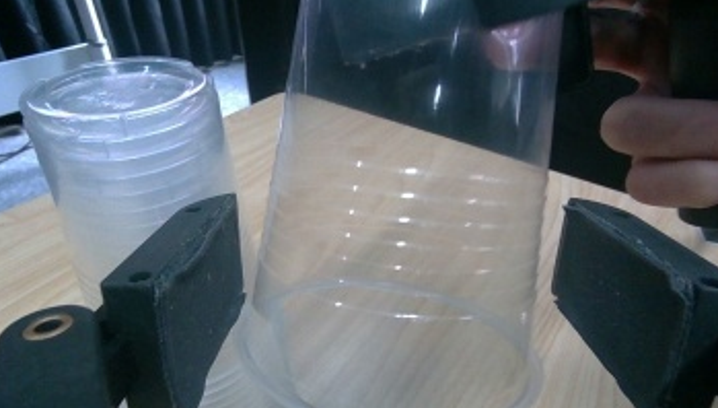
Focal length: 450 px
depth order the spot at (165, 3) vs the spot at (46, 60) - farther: the spot at (165, 3)
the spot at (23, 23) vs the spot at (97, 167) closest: the spot at (97, 167)
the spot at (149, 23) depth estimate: 198 centimeters
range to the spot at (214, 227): 9 centimeters
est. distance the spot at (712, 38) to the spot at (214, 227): 16 centimeters
